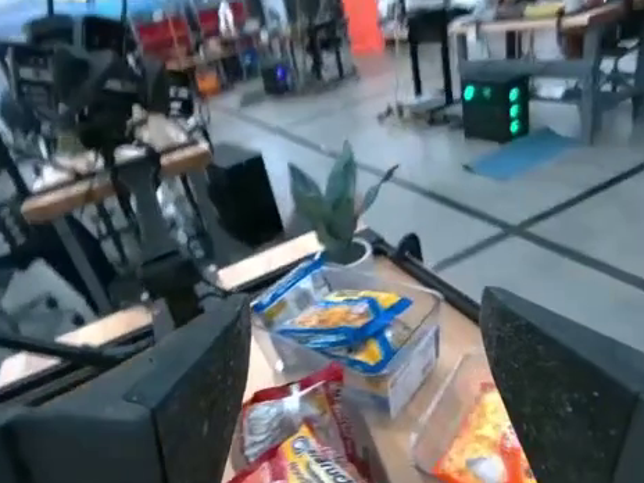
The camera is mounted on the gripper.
distant one of pixel (379, 432), pixel (564, 462) ... Pixel (379, 432)
distant one of pixel (640, 328), pixel (579, 72) ... Pixel (579, 72)
distant one of pixel (539, 286), pixel (582, 157) ... Pixel (582, 157)
measured depth of pixel (120, 386) ... 0.06 m
Euclidean distance pixel (379, 432) to pixel (120, 386) ... 0.51 m
direct distance pixel (582, 157)–pixel (564, 462) ... 3.40 m
